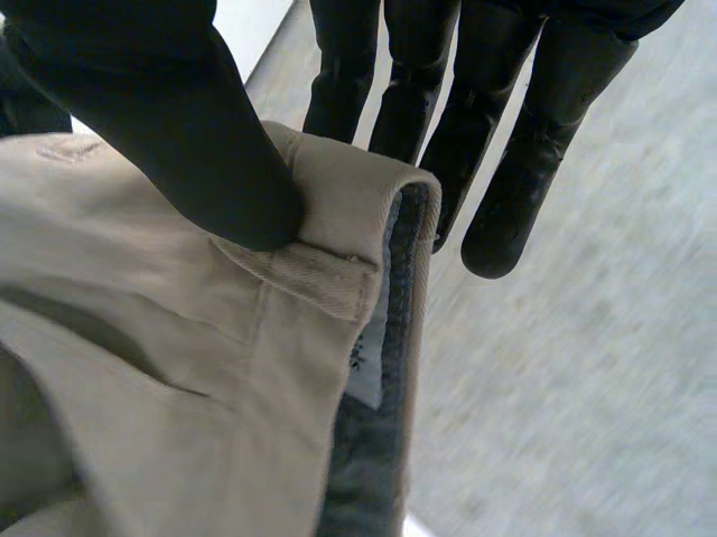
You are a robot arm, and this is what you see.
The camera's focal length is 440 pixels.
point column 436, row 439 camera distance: 647 mm.
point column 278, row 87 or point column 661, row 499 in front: Point column 661, row 499.
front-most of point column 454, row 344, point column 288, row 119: Point column 454, row 344.
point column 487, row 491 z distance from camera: 608 mm.
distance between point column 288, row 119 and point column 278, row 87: 75 mm.
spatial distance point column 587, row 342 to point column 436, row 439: 252 mm.
